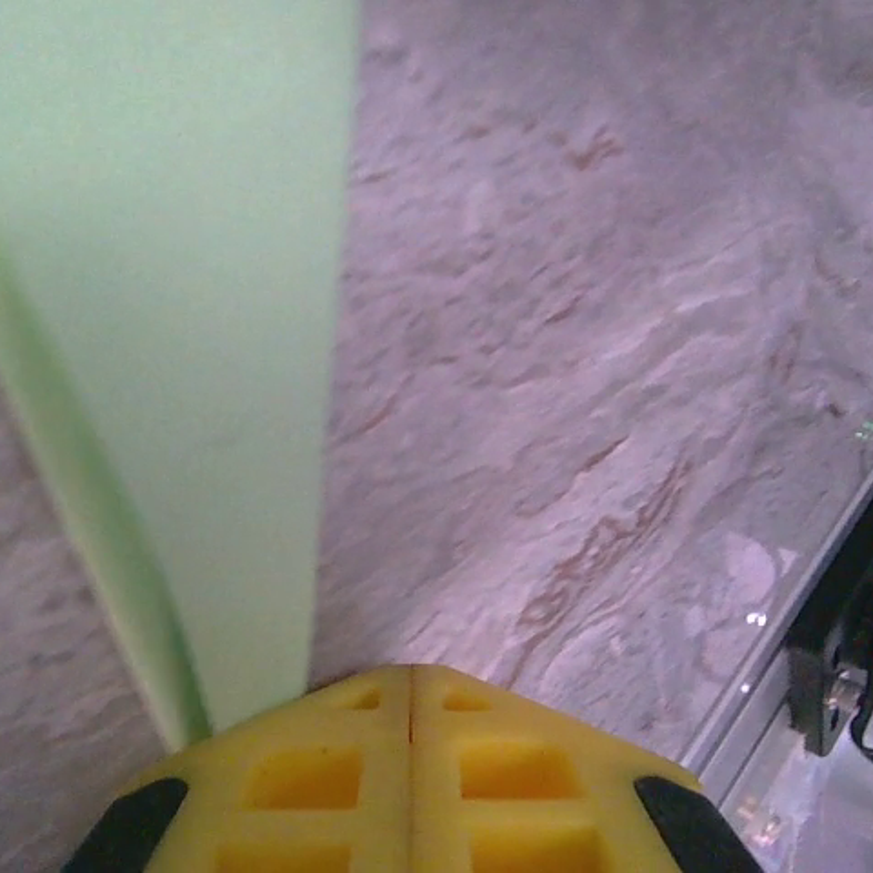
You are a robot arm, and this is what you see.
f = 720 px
How far to the left or right of where the gripper is pointing is the paper at (170, 273) in centimeters? -> 2.1 cm left.
